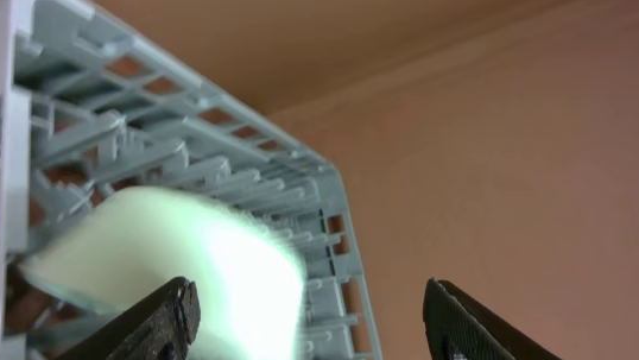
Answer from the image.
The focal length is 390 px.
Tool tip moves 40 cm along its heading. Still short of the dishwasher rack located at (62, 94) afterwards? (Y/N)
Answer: N
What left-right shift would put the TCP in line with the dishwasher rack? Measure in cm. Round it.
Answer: left 17 cm
